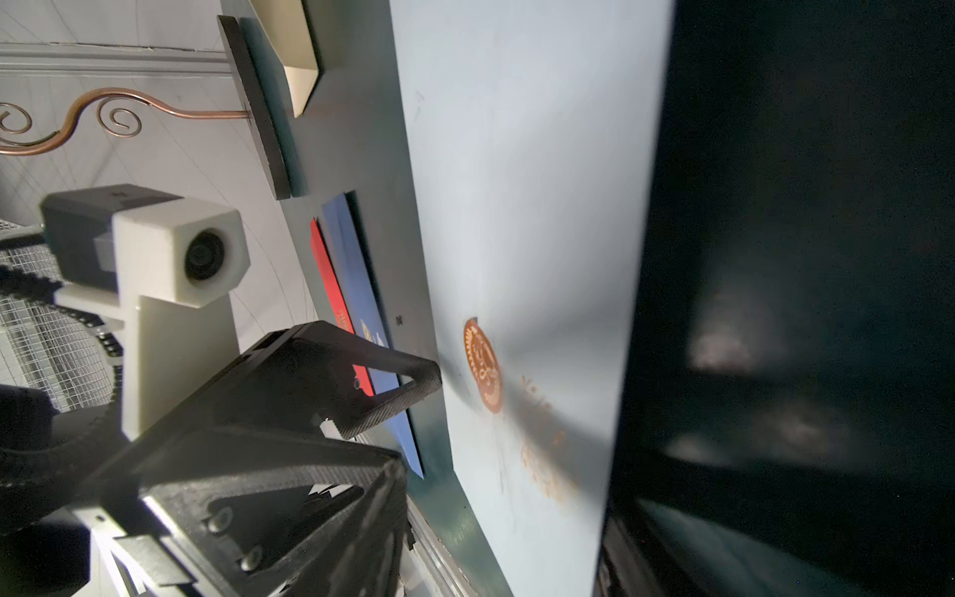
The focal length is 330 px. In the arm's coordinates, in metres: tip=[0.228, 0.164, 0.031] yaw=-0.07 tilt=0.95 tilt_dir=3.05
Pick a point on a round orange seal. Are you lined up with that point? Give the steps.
Round orange seal: at (483, 364)
Where the gripper would land, going straight down: (535, 451)
Error right in the image ≈ -0.031 m
Error up in the image ≈ 0.011 m
Image right, in the arm's axes = (cos(yaw), sin(yaw)) = (cos(-0.07), sin(-0.07)) = (0.998, -0.070)
Image up, in the arm's axes = (-sin(yaw), cos(yaw)) = (0.070, 0.998)
Move = error right * image right + error up * image up = -0.031 * (0.998, -0.070) + 0.011 * (0.070, 0.998) = (-0.030, 0.013) m
Goal = tip + move = (0.228, 0.164) + (-0.030, 0.013) = (0.198, 0.177) m
Distance to move = sqrt((-0.030)^2 + 0.013^2) = 0.033 m
Lined up (within 0.02 m)? 0.033 >= 0.02, so no
